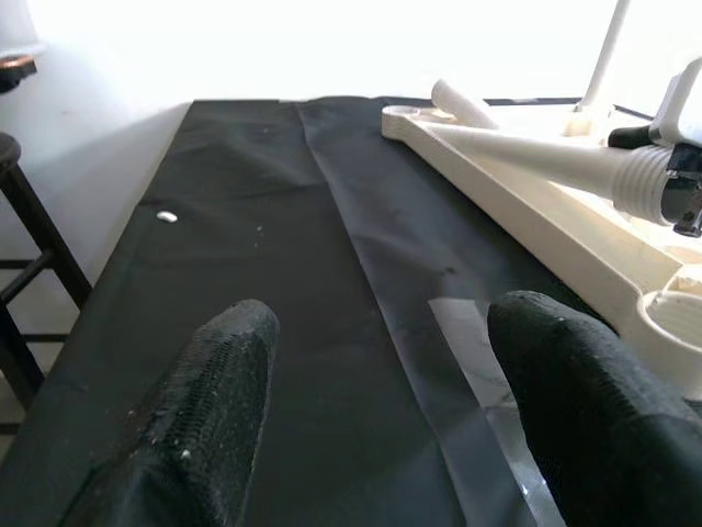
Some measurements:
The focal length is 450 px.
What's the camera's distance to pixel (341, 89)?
The estimated depth of pixel (341, 89) from the camera is 79.9 centimeters.
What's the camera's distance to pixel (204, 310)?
The estimated depth of pixel (204, 310) from the camera is 28.5 centimeters.
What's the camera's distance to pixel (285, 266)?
The estimated depth of pixel (285, 266) from the camera is 32.8 centimeters.
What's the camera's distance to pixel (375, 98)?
The estimated depth of pixel (375, 98) from the camera is 80.6 centimeters.
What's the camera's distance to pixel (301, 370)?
The estimated depth of pixel (301, 370) from the camera is 23.9 centimeters.
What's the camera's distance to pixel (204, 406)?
The estimated depth of pixel (204, 406) from the camera is 6.3 centimeters.
